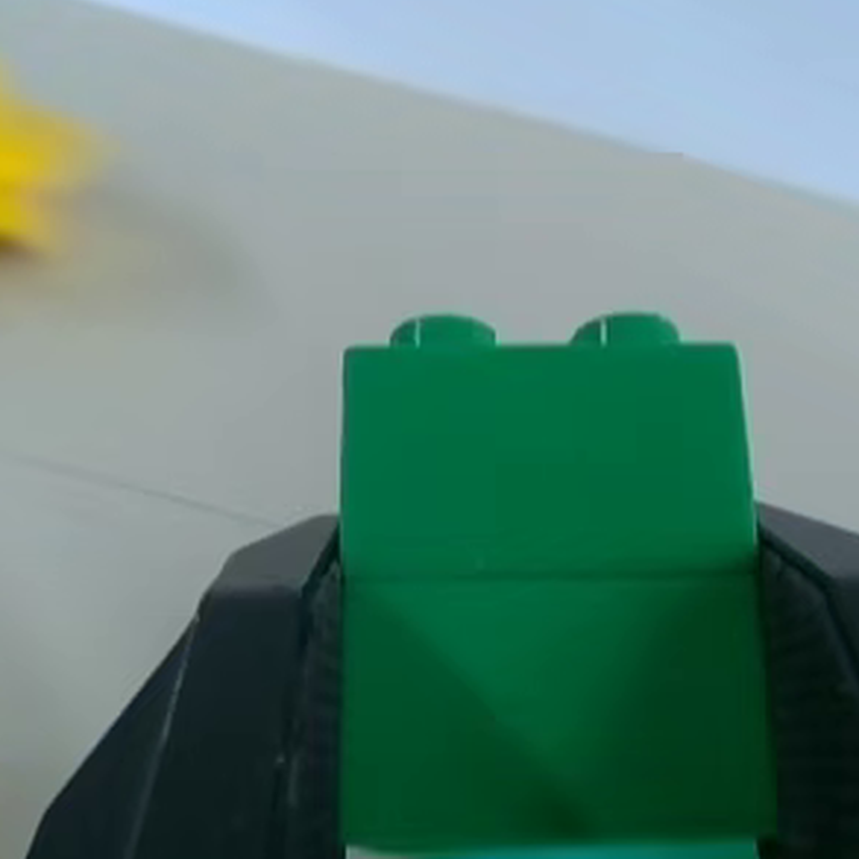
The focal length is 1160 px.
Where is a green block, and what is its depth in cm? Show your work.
Pixel: (552, 593)
Edges: (557, 344), (557, 842)
Apparent size = 842 - 344 = 498 px
Physical size ≈ 3.8 cm
Depth = focal length * physical size / apparent size = 1160 * 3.8 / 498 = 8.9 cm
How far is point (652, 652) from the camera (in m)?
0.087
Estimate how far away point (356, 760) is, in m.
0.085
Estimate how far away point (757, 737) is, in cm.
8.6
